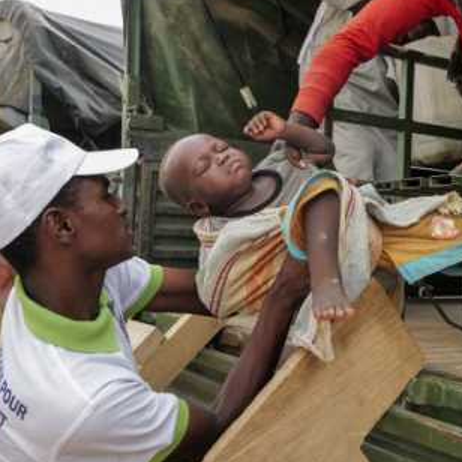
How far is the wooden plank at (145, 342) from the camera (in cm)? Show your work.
Opposite edges: (140, 321), (140, 365)
Real size ≈ 15.5 cm
Apparent size = 365 - 321 = 44 px
Focal length ≈ 690 px
Depth = focal length × real size / apparent size = 690 × 15.5 / 44 = 243.1 cm
